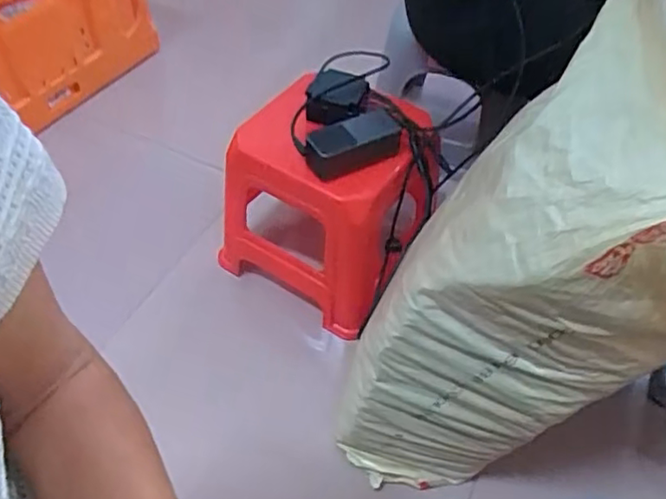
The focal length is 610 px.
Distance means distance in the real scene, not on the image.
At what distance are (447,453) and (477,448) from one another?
0.055 meters

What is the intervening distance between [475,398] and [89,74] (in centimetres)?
96.6

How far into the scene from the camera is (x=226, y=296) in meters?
1.097

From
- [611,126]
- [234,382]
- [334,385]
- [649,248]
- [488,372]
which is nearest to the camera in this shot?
[649,248]

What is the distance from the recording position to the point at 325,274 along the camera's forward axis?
945mm

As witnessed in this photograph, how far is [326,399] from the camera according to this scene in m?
1.072

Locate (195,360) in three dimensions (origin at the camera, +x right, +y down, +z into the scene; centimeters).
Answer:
(-26.8, 21.7, 119.0)

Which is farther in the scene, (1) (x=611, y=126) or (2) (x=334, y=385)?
(2) (x=334, y=385)

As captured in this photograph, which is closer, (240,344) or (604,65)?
(604,65)

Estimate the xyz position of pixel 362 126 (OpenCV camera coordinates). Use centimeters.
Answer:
(4.1, -17.3, 87.1)

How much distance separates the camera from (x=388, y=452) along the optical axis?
0.830 metres

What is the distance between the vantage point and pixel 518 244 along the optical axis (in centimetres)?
51.1

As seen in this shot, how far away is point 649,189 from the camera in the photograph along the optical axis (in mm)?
429

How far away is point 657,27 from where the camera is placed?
0.529m

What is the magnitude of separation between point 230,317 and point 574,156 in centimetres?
74.3

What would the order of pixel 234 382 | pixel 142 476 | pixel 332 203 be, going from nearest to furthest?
1. pixel 142 476
2. pixel 332 203
3. pixel 234 382

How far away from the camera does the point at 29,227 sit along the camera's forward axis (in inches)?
10.49

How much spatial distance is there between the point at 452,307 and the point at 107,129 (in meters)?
0.838

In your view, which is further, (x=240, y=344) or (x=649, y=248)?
(x=240, y=344)

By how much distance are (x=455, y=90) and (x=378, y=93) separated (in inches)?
20.03

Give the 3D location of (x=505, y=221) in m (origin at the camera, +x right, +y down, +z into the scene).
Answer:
(0.149, -0.024, 0.533)

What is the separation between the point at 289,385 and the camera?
1.109m

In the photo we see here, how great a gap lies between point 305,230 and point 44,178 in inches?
34.68
